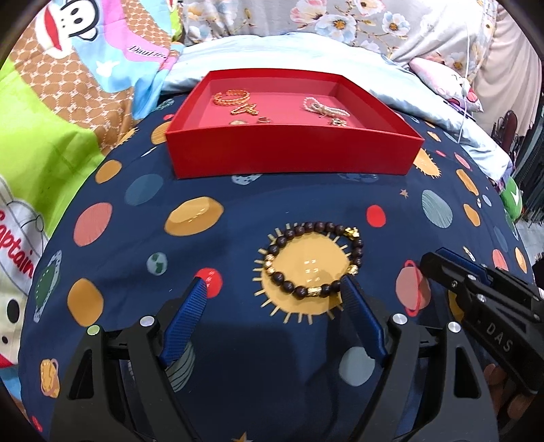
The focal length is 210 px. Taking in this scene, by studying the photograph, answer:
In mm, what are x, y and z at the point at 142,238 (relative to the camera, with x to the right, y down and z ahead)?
(-96, 13, 134)

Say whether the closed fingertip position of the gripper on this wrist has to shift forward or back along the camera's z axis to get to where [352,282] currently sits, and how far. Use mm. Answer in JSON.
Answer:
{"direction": "back", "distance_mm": 28}

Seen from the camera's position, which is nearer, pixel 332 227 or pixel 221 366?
pixel 221 366

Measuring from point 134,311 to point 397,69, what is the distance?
1.32m

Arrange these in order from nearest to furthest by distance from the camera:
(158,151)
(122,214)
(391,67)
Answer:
(122,214)
(158,151)
(391,67)

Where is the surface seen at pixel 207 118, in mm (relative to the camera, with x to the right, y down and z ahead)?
(-87, -139, 250)

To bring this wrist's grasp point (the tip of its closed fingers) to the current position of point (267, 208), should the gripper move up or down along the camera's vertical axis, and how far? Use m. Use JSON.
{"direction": "up", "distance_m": 0.044}

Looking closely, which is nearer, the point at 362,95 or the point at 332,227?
the point at 332,227

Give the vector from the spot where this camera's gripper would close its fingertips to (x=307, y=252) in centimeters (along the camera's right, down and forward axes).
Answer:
(2.4, -1.4, 0.8)

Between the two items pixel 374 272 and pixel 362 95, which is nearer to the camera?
pixel 374 272

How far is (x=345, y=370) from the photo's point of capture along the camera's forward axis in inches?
3.60

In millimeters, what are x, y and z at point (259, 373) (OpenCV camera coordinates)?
(-7, 81, 90)

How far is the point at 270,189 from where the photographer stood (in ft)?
0.56

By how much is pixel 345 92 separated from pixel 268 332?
36.6cm

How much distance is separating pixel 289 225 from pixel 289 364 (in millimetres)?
93

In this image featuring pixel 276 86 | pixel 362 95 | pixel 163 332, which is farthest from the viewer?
pixel 276 86

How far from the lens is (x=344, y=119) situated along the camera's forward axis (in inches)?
10.55

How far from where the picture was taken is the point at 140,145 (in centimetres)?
21.4

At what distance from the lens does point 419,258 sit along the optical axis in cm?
13.8

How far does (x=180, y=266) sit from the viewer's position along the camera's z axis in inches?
4.84

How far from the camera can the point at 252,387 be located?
8.5cm

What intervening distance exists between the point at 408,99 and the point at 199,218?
0.50 m

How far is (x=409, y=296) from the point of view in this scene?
0.391 ft

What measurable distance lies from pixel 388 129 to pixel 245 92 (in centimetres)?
23.0

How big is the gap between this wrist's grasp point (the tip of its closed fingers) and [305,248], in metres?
0.03

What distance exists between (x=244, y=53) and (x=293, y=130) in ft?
1.66

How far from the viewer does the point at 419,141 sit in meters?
0.16
